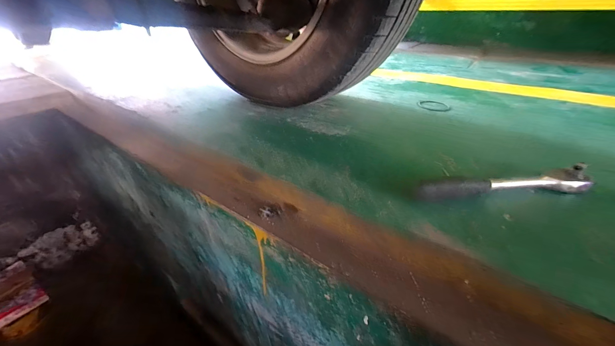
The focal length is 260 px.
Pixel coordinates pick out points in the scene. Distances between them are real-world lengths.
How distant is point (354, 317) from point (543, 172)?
1.094 feet

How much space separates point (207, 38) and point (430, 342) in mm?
712

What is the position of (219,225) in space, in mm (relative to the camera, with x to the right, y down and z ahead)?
(-166, 99, 494)

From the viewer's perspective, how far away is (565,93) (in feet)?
2.478

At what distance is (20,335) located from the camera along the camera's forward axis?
1429 millimetres

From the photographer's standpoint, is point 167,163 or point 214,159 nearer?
point 214,159

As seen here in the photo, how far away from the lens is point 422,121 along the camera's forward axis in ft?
1.877

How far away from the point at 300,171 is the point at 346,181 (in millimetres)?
77

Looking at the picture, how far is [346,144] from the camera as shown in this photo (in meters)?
0.490

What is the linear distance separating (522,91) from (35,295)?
237.7cm

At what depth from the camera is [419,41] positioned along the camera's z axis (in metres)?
1.588

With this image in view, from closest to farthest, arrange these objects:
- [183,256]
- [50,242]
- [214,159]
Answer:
[214,159], [183,256], [50,242]

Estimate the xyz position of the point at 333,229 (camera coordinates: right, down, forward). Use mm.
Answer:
(39, 83, 384)

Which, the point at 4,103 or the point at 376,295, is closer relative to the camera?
the point at 376,295

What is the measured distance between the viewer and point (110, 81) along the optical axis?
1897mm

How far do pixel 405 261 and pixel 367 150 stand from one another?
20.6 cm

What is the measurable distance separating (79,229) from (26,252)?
0.266 meters

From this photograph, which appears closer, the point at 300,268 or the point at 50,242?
the point at 300,268

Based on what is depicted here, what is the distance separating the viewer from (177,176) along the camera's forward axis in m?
0.544

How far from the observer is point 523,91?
77.1 centimetres

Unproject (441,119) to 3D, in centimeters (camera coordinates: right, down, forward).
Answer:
(29.6, -11.7, 57.5)

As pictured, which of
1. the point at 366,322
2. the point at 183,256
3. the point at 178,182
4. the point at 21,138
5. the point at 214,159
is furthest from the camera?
the point at 21,138

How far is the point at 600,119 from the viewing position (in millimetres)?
588
